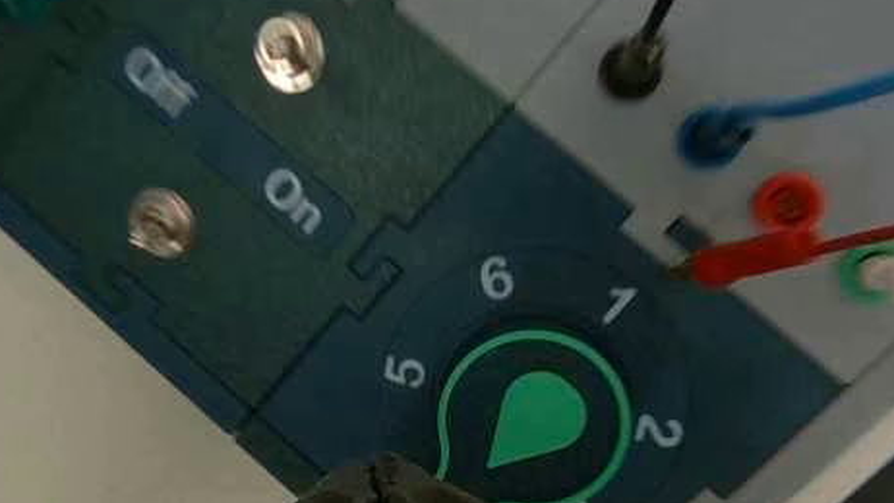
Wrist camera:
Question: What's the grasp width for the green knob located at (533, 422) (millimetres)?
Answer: 20

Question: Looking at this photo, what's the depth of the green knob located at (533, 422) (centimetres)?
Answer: 18.3

